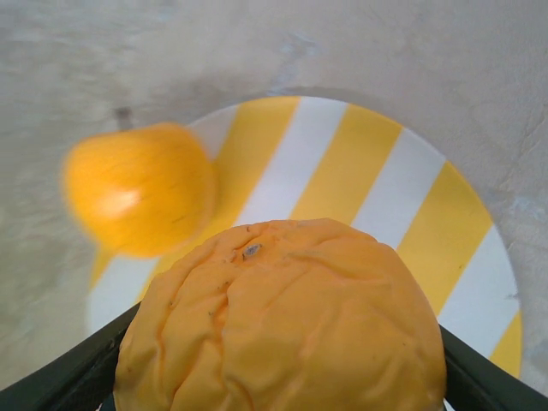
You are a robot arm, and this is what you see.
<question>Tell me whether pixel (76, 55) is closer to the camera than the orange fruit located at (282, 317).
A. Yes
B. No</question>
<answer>B</answer>
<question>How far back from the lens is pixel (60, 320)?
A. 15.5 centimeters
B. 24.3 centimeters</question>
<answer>B</answer>
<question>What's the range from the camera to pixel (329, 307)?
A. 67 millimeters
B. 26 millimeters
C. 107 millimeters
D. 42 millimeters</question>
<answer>A</answer>
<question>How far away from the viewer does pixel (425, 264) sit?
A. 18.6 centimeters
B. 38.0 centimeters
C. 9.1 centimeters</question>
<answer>A</answer>
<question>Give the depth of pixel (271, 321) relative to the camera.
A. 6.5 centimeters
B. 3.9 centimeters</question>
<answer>A</answer>
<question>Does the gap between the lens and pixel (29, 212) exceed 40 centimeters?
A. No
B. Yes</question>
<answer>A</answer>
